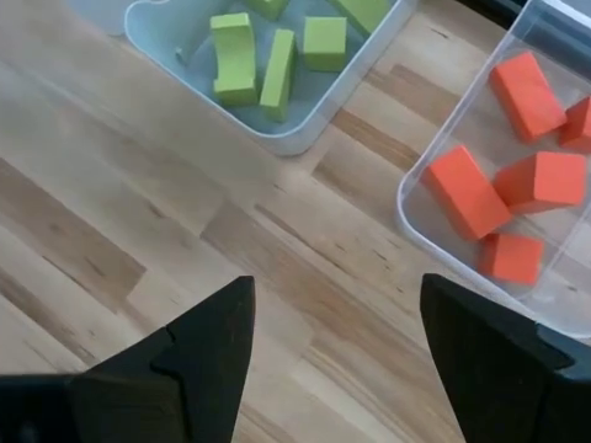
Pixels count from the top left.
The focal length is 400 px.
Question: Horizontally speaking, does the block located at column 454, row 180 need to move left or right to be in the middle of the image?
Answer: left

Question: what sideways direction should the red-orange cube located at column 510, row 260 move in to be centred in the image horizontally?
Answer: left

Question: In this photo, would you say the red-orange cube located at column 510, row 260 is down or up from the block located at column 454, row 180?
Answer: down

